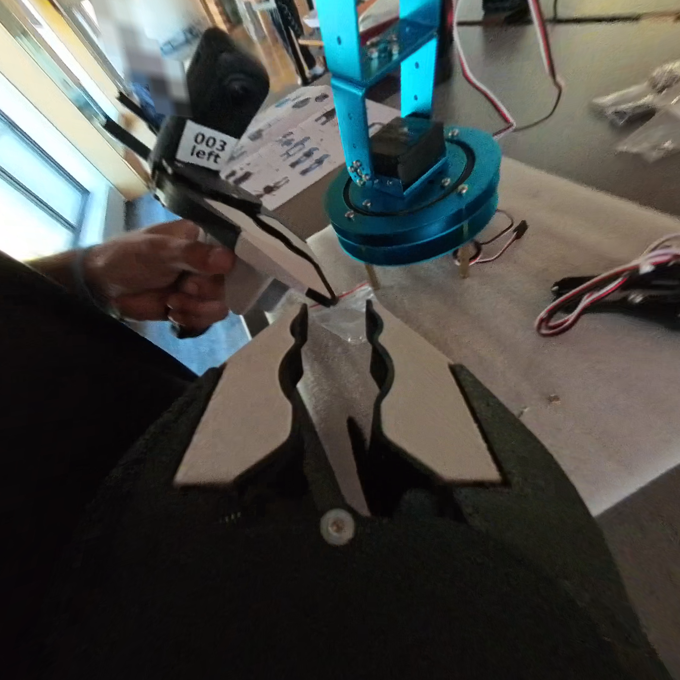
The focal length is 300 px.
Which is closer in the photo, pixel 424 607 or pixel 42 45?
pixel 424 607

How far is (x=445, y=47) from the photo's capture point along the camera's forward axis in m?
0.415

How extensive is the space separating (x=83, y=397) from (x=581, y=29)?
67.6 centimetres

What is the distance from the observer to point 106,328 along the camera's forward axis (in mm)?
215

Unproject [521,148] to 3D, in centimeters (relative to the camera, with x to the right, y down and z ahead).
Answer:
(18.1, -19.2, 29.7)

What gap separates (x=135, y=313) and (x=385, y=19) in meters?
0.672

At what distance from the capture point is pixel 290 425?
7.5cm

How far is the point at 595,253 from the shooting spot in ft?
0.675

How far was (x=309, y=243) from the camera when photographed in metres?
0.325

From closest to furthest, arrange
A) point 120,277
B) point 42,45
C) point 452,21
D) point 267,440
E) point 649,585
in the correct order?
point 267,440
point 649,585
point 120,277
point 452,21
point 42,45

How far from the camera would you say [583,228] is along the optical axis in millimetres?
220

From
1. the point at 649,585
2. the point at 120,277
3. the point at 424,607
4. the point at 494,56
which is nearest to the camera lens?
the point at 424,607

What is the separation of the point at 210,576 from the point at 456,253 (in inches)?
9.75

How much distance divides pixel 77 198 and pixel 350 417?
191.57 inches

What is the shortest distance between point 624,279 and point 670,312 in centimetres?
3.5

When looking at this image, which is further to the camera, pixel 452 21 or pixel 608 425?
pixel 452 21

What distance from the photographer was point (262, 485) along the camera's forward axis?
67 millimetres

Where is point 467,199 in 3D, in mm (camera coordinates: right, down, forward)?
(74, -82, 173)

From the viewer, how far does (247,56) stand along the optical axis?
0.611ft

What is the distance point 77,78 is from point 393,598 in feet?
19.141

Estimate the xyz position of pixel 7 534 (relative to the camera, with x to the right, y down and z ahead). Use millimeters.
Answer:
(-133, 78, 122)

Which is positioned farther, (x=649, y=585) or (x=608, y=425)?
(x=608, y=425)

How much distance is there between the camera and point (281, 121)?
21.88 inches
